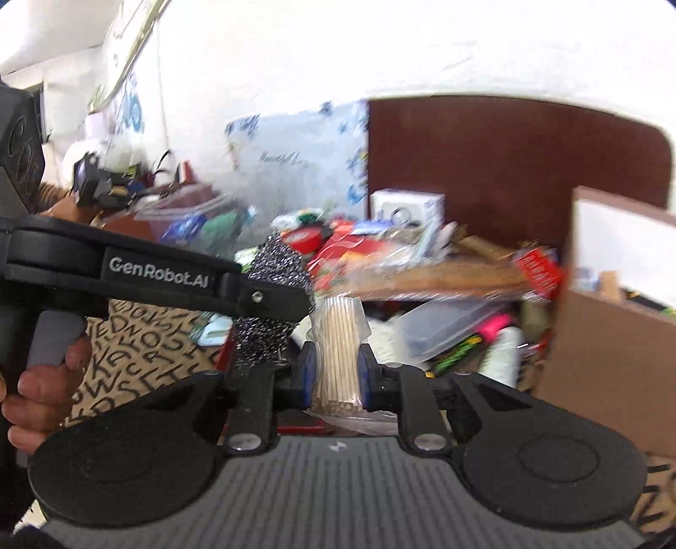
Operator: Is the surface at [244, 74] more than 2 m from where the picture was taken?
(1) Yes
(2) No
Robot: (2) No
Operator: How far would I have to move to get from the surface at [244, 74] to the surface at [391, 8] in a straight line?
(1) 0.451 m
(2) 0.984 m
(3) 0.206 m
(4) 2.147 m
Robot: (1) 0.451 m
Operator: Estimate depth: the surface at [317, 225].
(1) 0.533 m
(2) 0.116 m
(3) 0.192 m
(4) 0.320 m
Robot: (1) 0.533 m
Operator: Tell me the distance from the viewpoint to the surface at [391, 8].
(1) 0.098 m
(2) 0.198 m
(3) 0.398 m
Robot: (3) 0.398 m
